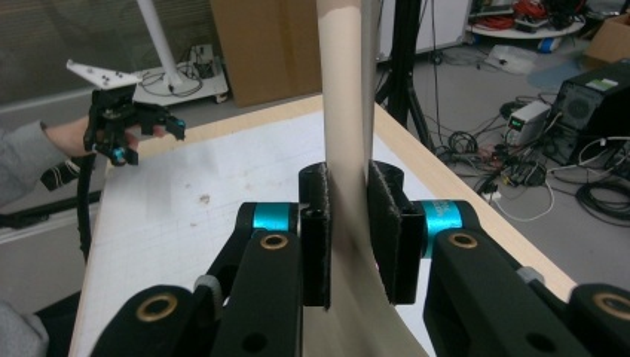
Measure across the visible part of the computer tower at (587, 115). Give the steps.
Physical size ≈ 35.0 cm
Endpoints: (587, 73), (587, 158)
Apparent size = 158 - 73 = 85 px
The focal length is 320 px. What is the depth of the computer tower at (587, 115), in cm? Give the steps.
Depth = focal length × physical size / apparent size = 320 × 35.0 / 85 = 131.8 cm
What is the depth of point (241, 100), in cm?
215.3
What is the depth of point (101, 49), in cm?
244.7
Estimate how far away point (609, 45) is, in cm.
181.0
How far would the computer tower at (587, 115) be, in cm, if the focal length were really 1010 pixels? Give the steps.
Depth = focal length × physical size / apparent size = 1010 × 35.0 / 85 = 415.9 cm
